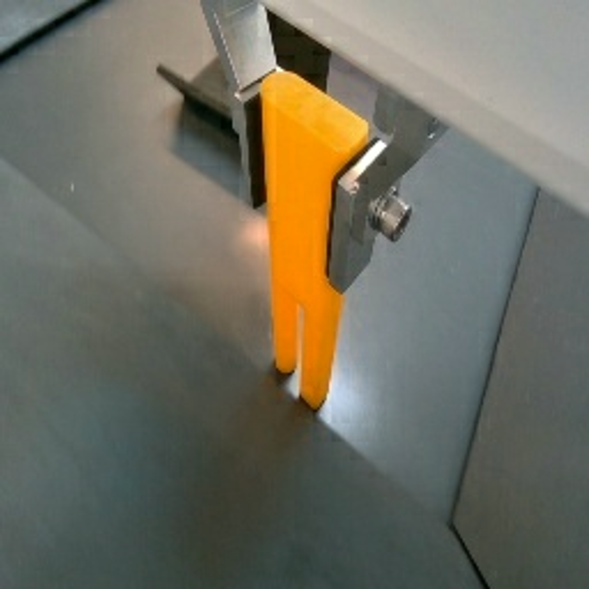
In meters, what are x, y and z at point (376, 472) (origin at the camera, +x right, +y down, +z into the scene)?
(0.052, 0.078, 0.210)

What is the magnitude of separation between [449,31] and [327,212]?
6.7 centimetres

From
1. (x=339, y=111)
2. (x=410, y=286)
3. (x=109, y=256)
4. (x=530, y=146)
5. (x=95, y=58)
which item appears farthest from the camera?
(x=95, y=58)

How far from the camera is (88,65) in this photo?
368 mm

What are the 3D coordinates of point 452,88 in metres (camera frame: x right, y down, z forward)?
(0.031, -0.029, 0.068)

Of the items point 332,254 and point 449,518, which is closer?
point 332,254

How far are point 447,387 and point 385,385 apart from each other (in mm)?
43

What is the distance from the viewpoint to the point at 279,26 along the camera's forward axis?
1.097ft

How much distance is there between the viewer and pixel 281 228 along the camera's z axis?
15.4 cm

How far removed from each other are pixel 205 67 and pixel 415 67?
34.6 centimetres

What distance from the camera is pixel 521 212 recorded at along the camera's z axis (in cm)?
31.7

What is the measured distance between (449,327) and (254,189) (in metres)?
0.18

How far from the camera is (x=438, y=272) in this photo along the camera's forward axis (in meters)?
0.28

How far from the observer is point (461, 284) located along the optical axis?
11.04 inches

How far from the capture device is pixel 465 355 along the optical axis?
254 millimetres

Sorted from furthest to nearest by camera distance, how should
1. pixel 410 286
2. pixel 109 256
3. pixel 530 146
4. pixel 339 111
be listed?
1. pixel 410 286
2. pixel 109 256
3. pixel 339 111
4. pixel 530 146

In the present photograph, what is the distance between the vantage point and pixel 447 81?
6.8 centimetres

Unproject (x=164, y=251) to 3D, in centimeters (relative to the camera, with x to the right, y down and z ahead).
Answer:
(-9.5, -2.5, 27.6)

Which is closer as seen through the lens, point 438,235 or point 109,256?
point 109,256

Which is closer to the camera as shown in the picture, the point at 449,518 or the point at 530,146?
the point at 530,146

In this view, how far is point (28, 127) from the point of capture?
0.33m

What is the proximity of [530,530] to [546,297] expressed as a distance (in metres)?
0.13

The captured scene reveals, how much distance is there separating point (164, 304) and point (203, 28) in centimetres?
29.3
